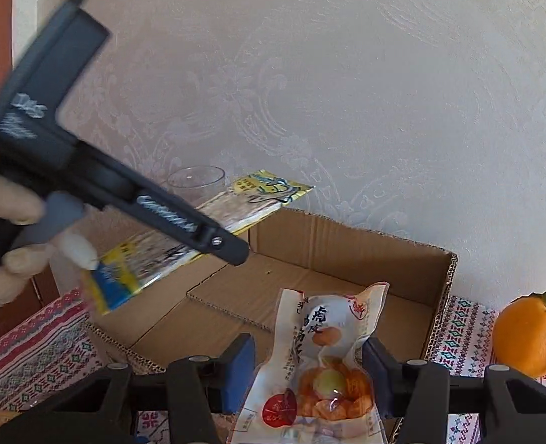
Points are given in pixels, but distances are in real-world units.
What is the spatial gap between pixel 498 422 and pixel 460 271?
1.232ft

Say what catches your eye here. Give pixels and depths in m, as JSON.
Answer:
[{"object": "cardboard box", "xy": [445, 284], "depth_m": 0.310}, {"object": "patterned tablecloth", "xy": [20, 354], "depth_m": 0.328}]

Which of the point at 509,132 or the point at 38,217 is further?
the point at 509,132

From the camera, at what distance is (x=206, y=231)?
19.2 centimetres

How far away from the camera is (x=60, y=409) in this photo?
67 millimetres

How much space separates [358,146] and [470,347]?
252 mm

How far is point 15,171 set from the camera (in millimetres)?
140

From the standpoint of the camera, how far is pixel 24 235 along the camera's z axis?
157 mm

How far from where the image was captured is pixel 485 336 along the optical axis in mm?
345

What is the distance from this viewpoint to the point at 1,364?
1.023ft

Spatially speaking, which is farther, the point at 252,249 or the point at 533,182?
the point at 252,249

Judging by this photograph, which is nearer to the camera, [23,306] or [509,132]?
[509,132]

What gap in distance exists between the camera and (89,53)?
137 millimetres

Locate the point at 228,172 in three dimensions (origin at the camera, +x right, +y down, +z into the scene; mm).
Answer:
(-64, -71, 532)

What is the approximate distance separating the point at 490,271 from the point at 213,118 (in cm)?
40.9

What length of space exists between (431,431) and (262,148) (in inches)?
17.71

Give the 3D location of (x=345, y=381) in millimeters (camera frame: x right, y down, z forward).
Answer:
(25, 56, 122)

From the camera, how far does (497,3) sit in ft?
0.87
